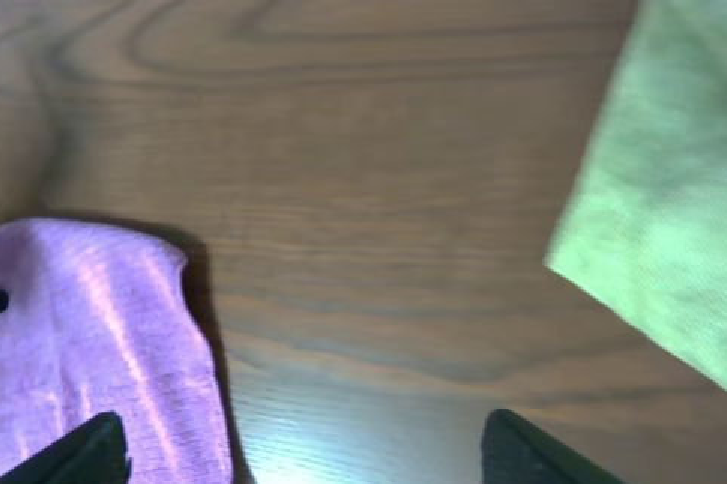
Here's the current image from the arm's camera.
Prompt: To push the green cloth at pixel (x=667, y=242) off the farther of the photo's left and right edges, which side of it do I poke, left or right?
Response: Right

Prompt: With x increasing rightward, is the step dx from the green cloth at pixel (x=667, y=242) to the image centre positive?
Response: No

